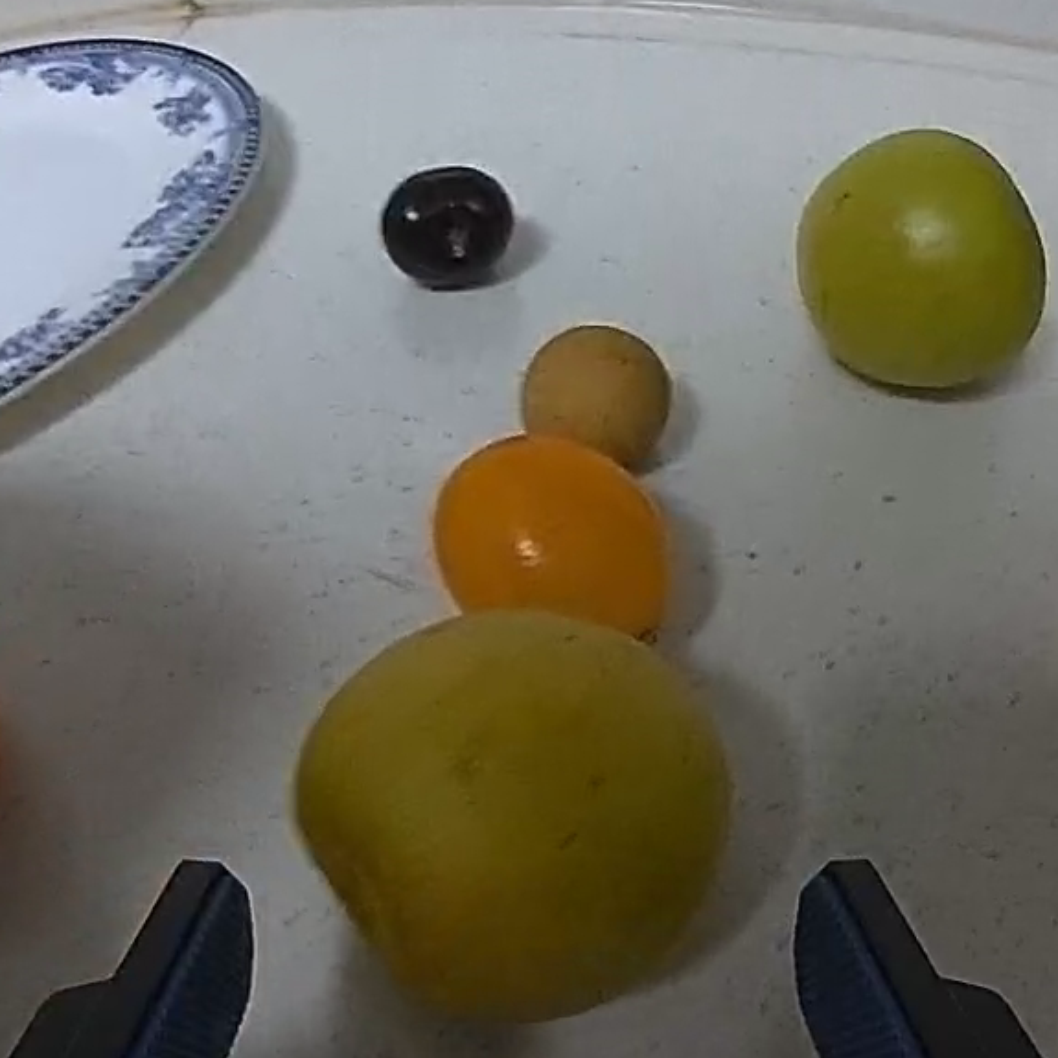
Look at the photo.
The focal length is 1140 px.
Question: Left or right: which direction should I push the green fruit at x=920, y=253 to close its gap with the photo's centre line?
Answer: left

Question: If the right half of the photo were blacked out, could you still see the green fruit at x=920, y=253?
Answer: no

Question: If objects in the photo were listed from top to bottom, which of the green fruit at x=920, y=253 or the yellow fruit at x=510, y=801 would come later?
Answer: the yellow fruit

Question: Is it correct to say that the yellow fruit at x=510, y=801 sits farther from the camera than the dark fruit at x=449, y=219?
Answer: no

